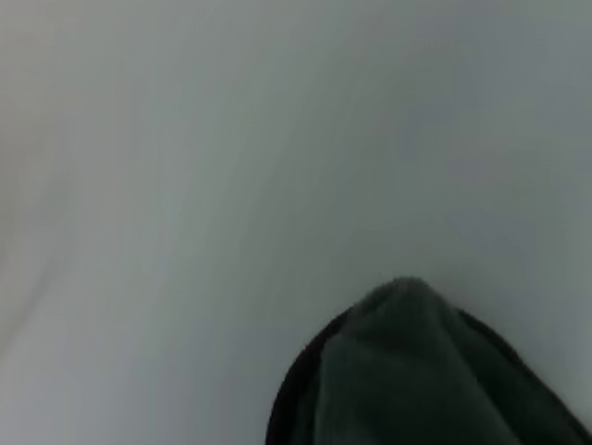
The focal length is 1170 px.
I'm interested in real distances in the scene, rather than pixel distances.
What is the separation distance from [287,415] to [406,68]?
11.8 cm

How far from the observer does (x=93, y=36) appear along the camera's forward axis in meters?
0.392

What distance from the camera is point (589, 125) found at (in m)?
0.384

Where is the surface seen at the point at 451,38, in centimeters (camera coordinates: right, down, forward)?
(4.9, -5.9, 38.6)

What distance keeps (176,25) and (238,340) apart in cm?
10.7

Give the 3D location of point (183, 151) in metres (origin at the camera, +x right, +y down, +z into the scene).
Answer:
(-0.037, -0.024, 0.390)

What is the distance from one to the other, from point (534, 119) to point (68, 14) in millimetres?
156

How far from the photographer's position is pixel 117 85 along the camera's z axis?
39.2 centimetres

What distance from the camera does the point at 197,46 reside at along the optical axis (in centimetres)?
39.0

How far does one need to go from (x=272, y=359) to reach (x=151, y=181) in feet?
0.234

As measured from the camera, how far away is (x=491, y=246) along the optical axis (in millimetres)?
384

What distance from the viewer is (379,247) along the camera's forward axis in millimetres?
385

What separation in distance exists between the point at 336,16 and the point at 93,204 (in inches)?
4.02

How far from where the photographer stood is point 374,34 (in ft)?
1.270

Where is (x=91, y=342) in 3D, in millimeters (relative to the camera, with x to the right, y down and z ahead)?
(-69, 41, 391)

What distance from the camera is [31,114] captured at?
39.4 centimetres

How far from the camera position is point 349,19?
38.8 cm
